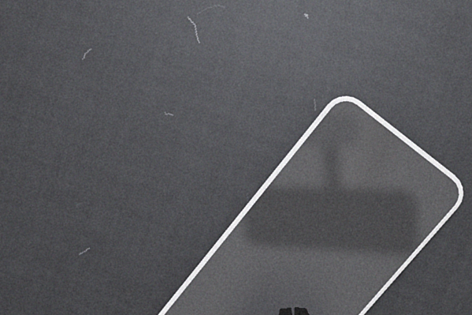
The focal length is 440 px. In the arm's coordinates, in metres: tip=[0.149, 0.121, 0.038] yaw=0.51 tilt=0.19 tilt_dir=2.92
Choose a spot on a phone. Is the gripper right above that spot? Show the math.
Phone: at (320, 231)
Going straight down, the gripper lands at: (301, 257)
Gap right in the picture ≈ 0.008 m
Gap up in the picture ≈ 0.012 m
Picture right, in the arm's axes = (cos(yaw), sin(yaw)) = (cos(0.51), sin(0.51)) = (0.873, 0.488)
Picture up, in the arm's axes = (-sin(yaw), cos(yaw)) = (-0.488, 0.873)
Move = gap right × picture right + gap up × picture up = 0.008 × (0.873, 0.488) + 0.012 × (-0.488, 0.873) = (0.001, 0.014) m
Goal = tip + move = (0.149, 0.121) + (0.001, 0.014) = (0.150, 0.135) m
Length of the move = √(0.001² + 0.014²) = 0.014 m
Lined up (within 0.02 m)? 0.014 < 0.02, so yes
